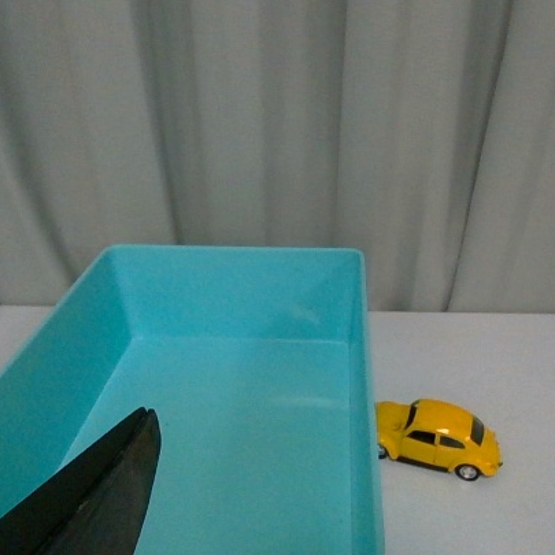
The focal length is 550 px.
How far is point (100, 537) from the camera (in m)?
0.08
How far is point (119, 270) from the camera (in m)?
0.52
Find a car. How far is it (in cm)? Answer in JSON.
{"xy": [437, 439], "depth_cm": 39.8}
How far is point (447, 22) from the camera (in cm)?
44.3
